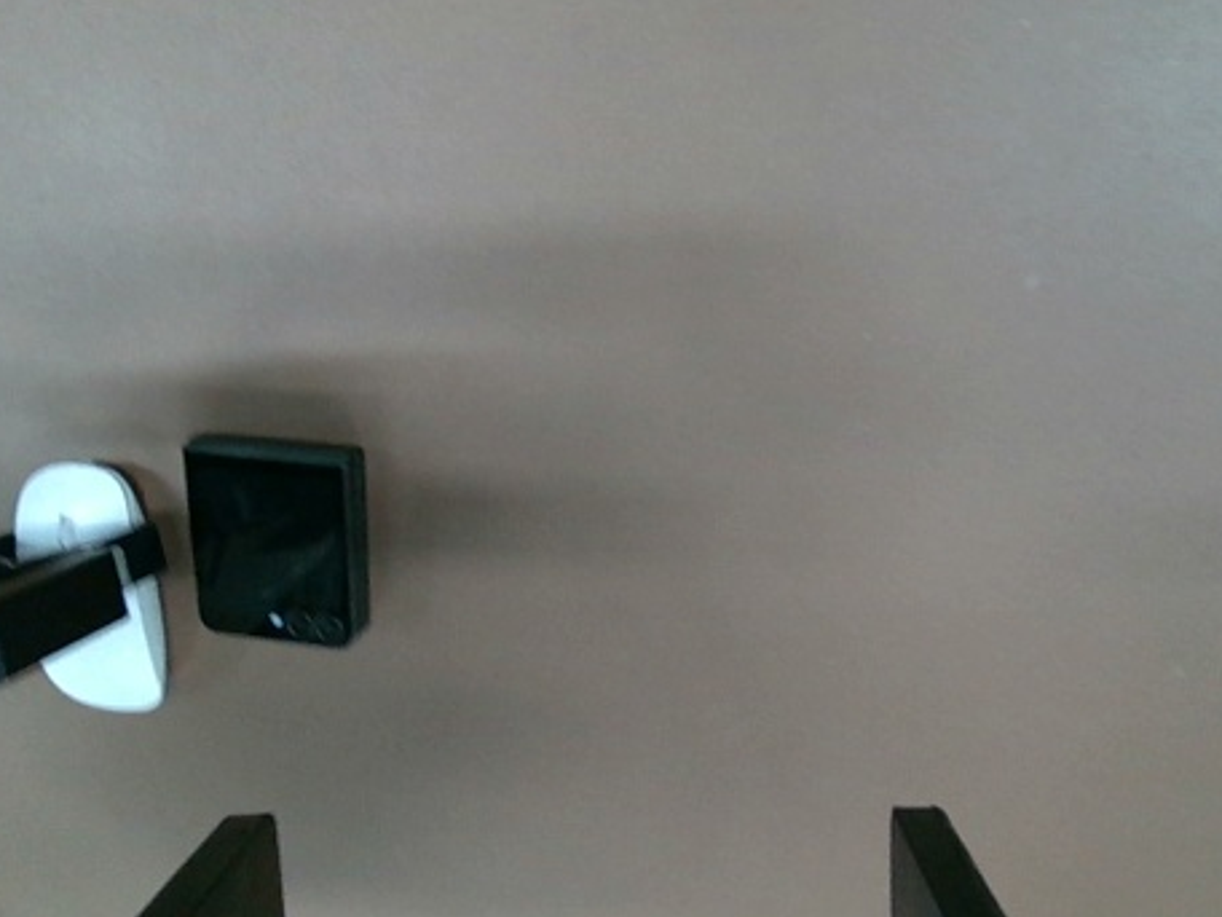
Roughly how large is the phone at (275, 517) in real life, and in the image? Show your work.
True span: about 8.3 cm
Opposite edges: (273, 441), (279, 640)
Span in the image = sqrt((279 - 273)^2 + (640 - 441)^2) = 199 px
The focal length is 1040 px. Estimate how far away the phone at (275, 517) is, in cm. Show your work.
Depth = focal length * true span / span in the image = 1040 * 8.3 / 199 = 43.4 cm
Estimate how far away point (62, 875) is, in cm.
50.5
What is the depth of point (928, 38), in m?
0.335
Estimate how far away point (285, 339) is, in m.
0.407
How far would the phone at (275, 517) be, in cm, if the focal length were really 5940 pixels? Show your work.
Depth = focal length * true span / span in the image = 5940 * 8.3 / 199 = 247.7 cm
